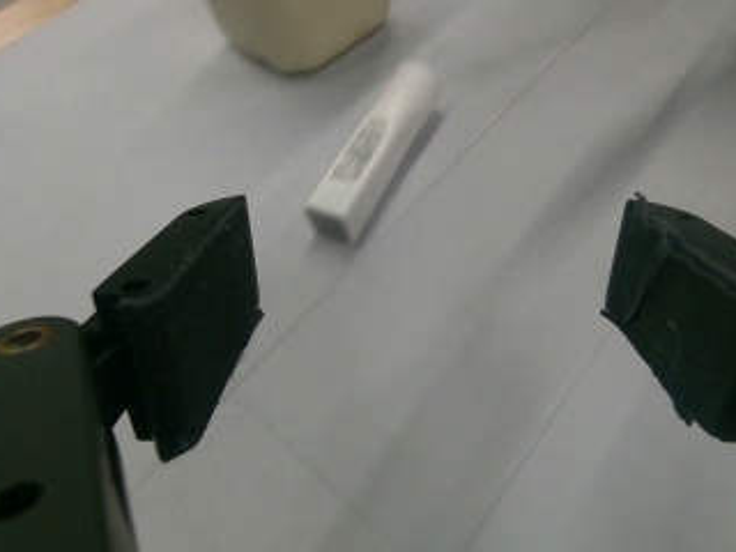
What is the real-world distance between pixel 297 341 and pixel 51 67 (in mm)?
255

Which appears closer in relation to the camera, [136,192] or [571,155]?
[571,155]

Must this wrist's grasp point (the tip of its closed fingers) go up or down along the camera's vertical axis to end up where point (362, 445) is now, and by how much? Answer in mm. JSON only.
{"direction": "down", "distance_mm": 60}

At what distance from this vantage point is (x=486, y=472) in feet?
0.500

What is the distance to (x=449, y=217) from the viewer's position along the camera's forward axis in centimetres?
20.6

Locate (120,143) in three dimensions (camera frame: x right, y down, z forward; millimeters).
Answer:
(-126, -68, 263)

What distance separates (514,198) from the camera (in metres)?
0.206

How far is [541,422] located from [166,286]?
127mm

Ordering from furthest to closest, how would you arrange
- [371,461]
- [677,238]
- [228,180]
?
[228,180] > [371,461] > [677,238]

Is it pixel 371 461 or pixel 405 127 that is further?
pixel 405 127

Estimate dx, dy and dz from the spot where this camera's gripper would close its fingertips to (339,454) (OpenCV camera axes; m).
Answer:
(-0.021, 0.063, 0.056)

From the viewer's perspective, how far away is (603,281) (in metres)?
0.179

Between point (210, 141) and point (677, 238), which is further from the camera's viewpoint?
point (210, 141)

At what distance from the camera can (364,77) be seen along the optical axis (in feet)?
0.860

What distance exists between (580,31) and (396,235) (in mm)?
161

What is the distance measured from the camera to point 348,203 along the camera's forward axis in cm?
19.2

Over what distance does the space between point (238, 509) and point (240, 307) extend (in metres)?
0.090

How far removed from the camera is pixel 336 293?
0.196m

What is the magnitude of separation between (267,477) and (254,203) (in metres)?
0.118

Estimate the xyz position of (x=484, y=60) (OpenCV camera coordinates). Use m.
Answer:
(0.061, -0.112, 0.255)

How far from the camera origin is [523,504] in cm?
14.6

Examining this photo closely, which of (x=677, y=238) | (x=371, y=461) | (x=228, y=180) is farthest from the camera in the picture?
(x=228, y=180)

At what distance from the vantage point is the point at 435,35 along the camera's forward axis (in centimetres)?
27.2

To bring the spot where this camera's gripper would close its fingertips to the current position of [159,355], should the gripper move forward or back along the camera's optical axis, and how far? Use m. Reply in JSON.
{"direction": "back", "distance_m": 0.032}

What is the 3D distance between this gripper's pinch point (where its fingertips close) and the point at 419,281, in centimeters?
8.6

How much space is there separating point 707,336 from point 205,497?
5.90 inches

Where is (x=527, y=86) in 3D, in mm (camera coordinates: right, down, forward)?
(79, -93, 240)
